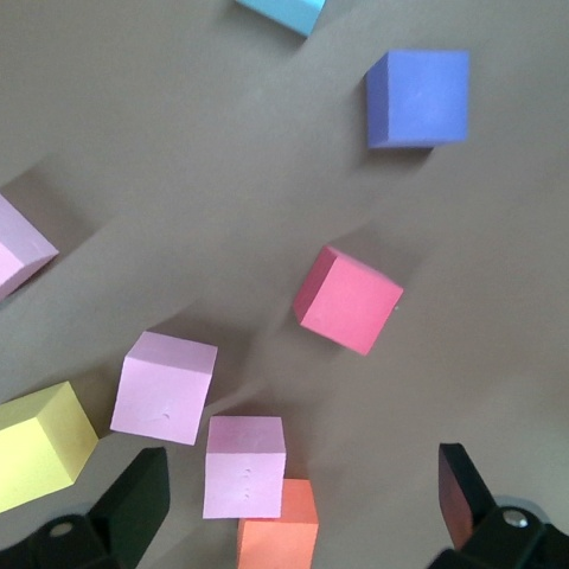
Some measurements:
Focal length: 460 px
**Question:** Listing the yellow cube at pixel [27, 451] and the pink block at pixel [346, 299] by position from left to right, someone accidentally reversed the order. Which ended up last, the yellow cube at pixel [27, 451] or the pink block at pixel [346, 299]?
**Answer:** The yellow cube.

**Question:** Suppose this picture is shown in a mirrored, selfie-style preview. Does the yellow cube at pixel [27, 451] appear on the left or right side of the orange block at pixel [282, 542]?
**Answer:** Right.

**Question:** If a scanner read this picture from top to bottom, which of the pink block at pixel [346, 299] or the orange block at pixel [282, 542] would get scanned last?
**Answer:** The orange block.

